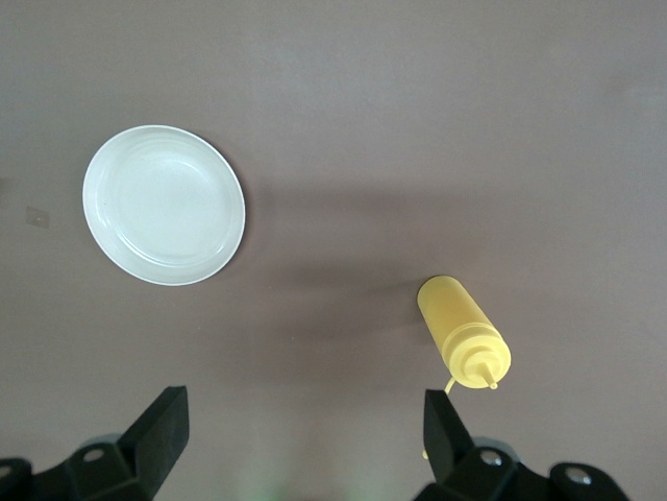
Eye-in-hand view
How wide does the yellow squeeze bottle at x=462, y=328 measure?
a: 10.6 centimetres b: 6.3 centimetres
b
Of the two, the yellow squeeze bottle at x=462, y=328 and the cream-white plate at x=164, y=206, which is closest to the camera?
a: the cream-white plate b: the yellow squeeze bottle
b
Checking: how far is the cream-white plate at x=164, y=206 from the yellow squeeze bottle at x=462, y=328?
a: 24.2 centimetres b: 38.4 centimetres
b
